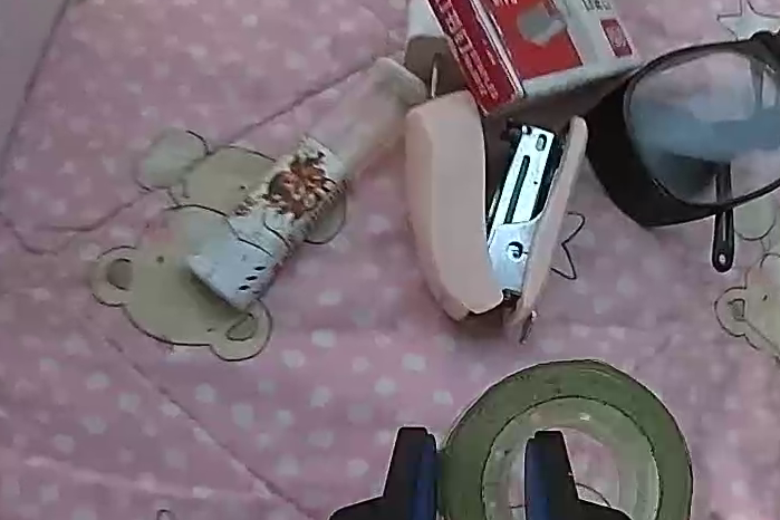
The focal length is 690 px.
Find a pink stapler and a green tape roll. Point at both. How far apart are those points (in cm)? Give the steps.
Pink stapler: at (487, 248), depth ≈ 16.7 cm
Green tape roll: at (591, 400), depth ≈ 12.4 cm
Gap across the image ≈ 3.5 cm
Depth gap = 16.7 − 12.4 = 4.3 cm
Distance = √(gap across the image² + depth gap²) = √(3.5² + 4.3²) = 5.5 cm
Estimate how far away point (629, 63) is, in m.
0.201
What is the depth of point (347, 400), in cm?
16.7
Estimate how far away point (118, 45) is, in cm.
18.1
